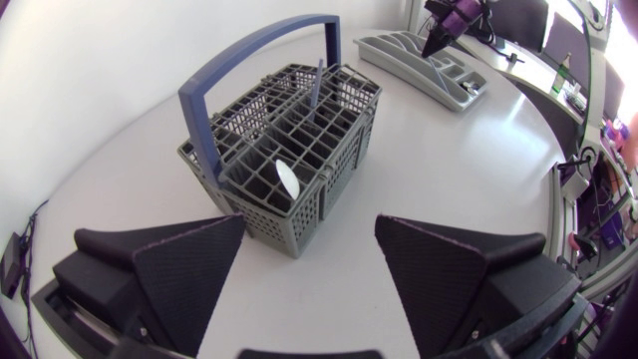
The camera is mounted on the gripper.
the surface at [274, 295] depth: 8.8 inches
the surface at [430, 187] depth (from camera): 12.2 inches
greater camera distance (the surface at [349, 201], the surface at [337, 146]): The surface at [349, 201]
